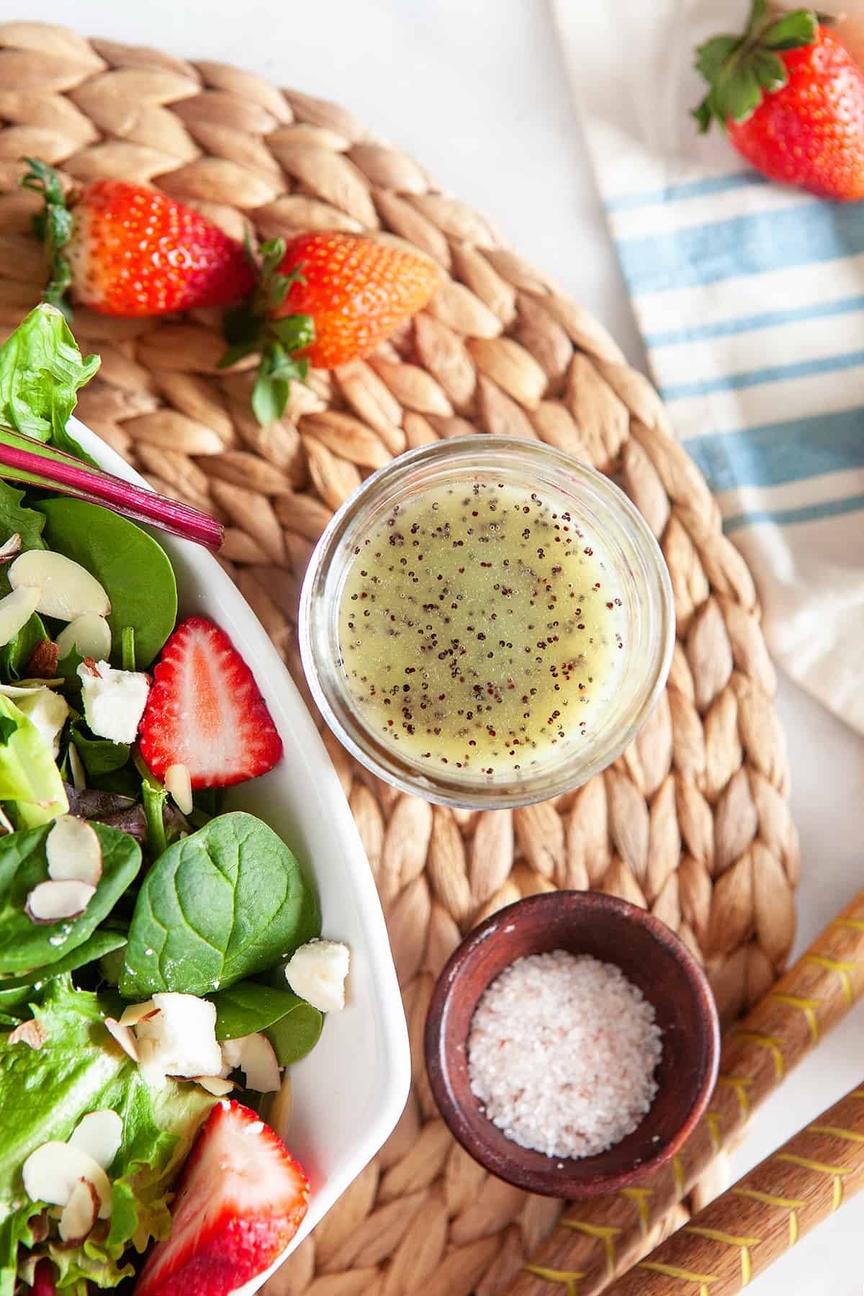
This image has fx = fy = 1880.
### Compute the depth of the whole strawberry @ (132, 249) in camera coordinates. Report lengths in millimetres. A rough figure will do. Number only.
403

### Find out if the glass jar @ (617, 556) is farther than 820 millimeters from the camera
Nope

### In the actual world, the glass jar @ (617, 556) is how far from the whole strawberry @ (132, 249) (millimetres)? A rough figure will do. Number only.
124

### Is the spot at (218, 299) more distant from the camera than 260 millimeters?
Yep

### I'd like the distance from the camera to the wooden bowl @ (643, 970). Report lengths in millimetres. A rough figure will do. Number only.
420

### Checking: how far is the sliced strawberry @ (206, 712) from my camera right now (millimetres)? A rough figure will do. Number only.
382

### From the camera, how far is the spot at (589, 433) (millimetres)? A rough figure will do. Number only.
431

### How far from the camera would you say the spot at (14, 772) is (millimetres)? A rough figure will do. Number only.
360

